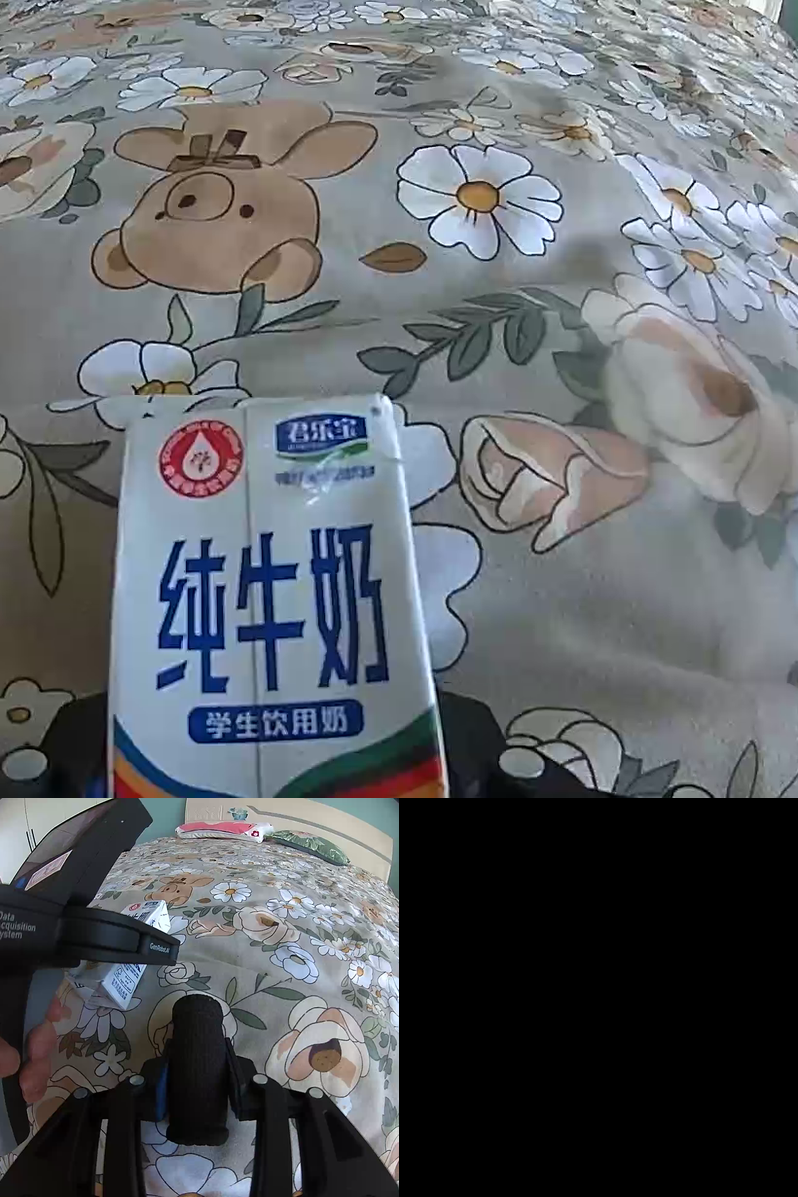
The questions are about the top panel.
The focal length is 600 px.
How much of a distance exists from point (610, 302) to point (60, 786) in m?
0.198

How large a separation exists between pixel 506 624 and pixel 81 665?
88 mm

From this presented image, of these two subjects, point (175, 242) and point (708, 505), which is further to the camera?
point (175, 242)

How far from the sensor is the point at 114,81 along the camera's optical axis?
29.3 cm

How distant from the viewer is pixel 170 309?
0.534 feet

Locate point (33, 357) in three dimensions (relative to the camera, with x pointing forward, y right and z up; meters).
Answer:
(0.144, -0.100, 0.015)

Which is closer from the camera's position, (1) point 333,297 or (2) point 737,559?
(2) point 737,559

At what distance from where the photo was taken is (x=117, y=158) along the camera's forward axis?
0.713 feet

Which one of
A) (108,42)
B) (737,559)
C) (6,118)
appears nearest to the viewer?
(737,559)

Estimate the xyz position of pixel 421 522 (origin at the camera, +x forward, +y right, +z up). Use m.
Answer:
(0.130, 0.005, -0.027)

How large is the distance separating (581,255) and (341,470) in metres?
0.150

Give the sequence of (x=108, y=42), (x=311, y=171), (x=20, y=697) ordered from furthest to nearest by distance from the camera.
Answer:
(x=108, y=42) → (x=311, y=171) → (x=20, y=697)

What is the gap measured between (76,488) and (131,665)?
0.059 meters

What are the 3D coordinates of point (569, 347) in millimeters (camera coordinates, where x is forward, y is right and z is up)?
(174, 51, 16)

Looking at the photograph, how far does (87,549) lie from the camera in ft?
0.360

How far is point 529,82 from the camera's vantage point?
13.24 inches

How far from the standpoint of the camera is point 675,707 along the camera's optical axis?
109 mm

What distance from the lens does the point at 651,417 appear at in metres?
0.162

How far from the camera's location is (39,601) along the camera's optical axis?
101mm

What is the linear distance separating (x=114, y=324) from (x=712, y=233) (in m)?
0.258

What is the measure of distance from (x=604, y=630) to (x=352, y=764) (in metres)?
0.072

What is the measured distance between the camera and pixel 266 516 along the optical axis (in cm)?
9.0

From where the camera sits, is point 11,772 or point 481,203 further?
point 481,203
